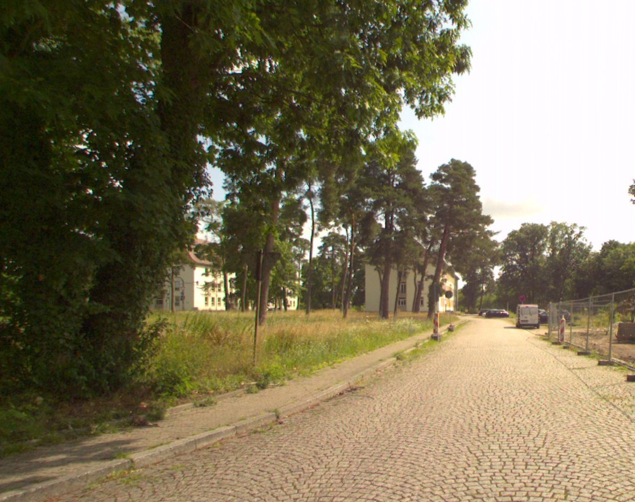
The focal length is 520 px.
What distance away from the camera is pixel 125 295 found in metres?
8.91

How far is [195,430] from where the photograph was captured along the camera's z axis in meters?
7.04

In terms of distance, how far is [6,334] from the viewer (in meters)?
8.78

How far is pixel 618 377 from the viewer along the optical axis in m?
9.81

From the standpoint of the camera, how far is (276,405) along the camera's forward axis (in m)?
8.55

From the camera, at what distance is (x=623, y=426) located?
5644mm

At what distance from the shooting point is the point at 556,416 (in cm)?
643

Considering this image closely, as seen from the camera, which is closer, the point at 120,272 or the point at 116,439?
the point at 116,439

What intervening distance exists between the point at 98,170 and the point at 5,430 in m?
3.24

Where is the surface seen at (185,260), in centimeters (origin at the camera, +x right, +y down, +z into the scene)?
(-194, 19, 935)

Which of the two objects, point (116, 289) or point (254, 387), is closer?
point (116, 289)

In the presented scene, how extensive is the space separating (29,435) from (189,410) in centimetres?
203

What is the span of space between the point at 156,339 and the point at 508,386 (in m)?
5.99

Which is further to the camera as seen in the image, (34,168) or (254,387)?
(254,387)

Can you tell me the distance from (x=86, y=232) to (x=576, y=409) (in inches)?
281

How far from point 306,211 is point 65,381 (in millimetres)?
54731

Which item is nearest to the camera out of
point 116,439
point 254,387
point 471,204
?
point 116,439

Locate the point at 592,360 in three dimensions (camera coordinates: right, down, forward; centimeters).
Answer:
(800, 311, 1363)

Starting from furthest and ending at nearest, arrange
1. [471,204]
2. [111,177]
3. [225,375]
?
1. [471,204]
2. [225,375]
3. [111,177]

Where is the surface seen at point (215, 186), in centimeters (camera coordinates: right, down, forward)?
(-149, -99, 950)

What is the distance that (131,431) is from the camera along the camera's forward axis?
23.7 feet

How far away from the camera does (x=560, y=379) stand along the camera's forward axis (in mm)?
9863

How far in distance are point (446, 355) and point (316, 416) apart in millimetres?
9755
